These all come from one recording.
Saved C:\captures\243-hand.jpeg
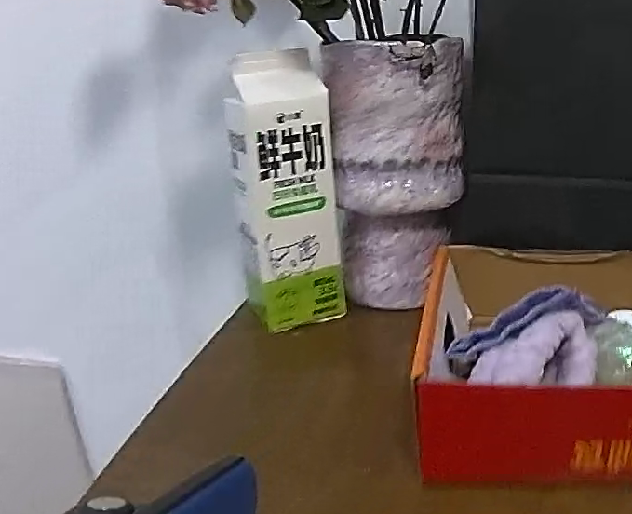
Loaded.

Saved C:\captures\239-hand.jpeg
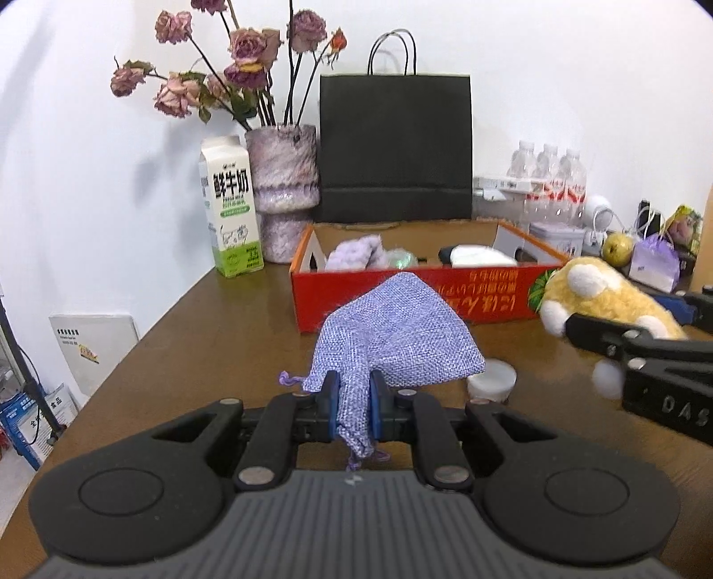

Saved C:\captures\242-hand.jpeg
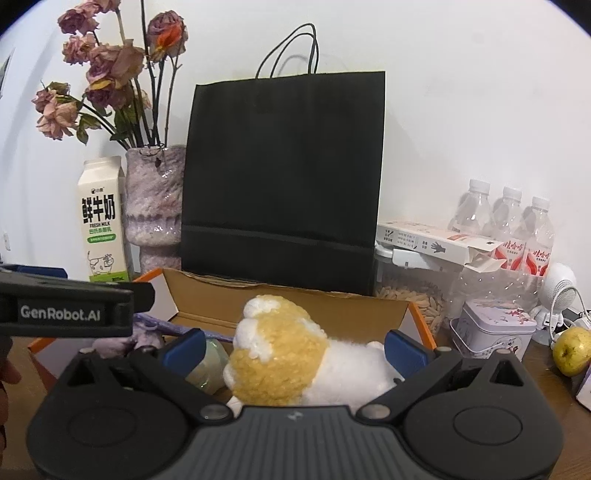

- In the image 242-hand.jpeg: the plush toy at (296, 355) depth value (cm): 14
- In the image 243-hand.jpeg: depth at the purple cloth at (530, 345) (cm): 39
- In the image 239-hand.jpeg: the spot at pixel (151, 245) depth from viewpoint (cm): 69
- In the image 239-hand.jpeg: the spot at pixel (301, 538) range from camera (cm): 4
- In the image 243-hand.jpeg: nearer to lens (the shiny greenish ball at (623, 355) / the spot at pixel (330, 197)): shiny greenish ball at (623, 355)
